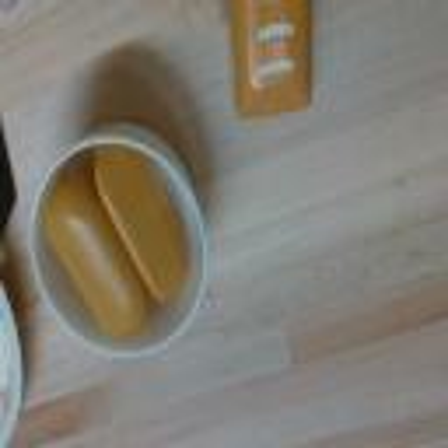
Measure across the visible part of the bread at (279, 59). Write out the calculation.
Physical size ≈ 4.2 cm
Opposite edges: (236, 59), (309, 59)
Size in pixels = 309 - 236 = 73 px
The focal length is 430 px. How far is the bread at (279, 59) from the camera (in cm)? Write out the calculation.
Distance from the camera = focal length × physical size / size in pixels = 430 × 4.2 / 73 = 24.7 cm
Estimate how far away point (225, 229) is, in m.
0.321
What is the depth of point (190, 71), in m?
0.277
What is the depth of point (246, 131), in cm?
29.2
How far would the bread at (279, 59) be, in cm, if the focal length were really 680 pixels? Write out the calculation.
Distance from the camera = focal length × physical size / size in pixels = 680 × 4.2 / 73 = 39.1 cm
